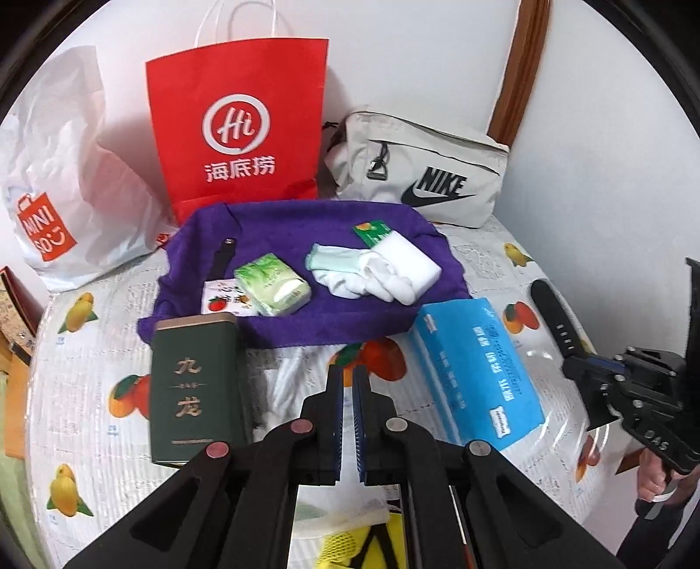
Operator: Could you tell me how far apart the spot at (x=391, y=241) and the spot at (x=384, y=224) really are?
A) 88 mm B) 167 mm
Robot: A) 88 mm
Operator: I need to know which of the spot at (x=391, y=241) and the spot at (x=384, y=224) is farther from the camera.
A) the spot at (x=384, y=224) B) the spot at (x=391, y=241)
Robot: A) the spot at (x=384, y=224)
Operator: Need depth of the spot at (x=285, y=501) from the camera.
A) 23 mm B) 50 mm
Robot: B) 50 mm
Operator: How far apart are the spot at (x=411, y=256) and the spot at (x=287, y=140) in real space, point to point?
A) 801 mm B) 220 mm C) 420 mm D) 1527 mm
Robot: B) 220 mm
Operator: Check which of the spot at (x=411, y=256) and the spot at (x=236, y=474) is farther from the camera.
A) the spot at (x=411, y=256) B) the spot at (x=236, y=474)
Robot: A) the spot at (x=411, y=256)
